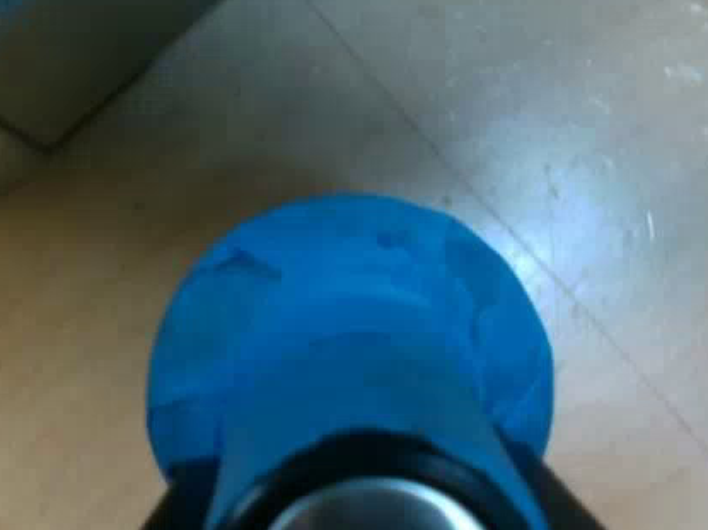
The depth of point (649, 483) is 0.192 m.
From where the picture was taken, point (401, 72) is about 0.187 m away.
Relative to the camera, point (217, 200) sits at a depth of 0.186 m.
Out of point (195, 178) and point (357, 385), closest to the camera is point (357, 385).
In the real scene, point (357, 385) and point (195, 178) are separated by 0.104 m, point to point.
The camera is separated from point (538, 258) by 0.189 m.
